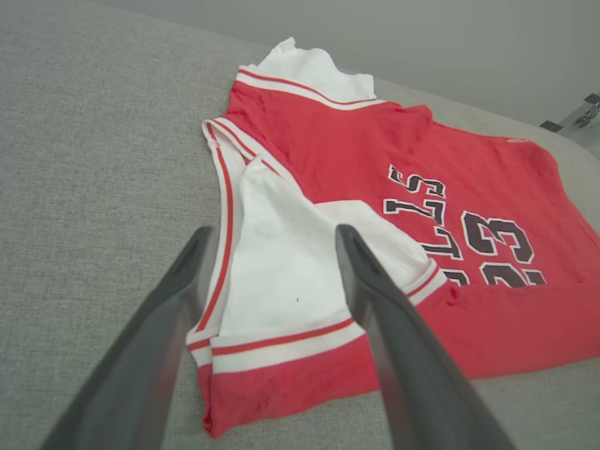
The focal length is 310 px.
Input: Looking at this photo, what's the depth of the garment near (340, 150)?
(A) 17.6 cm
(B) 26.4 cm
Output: B
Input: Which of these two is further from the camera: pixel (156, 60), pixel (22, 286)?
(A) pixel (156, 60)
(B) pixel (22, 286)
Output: A
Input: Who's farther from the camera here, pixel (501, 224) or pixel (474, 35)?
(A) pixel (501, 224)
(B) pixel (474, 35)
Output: B
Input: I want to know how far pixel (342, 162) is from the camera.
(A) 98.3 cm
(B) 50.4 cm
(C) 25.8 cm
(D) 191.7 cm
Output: C
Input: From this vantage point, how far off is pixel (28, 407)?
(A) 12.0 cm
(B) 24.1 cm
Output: A
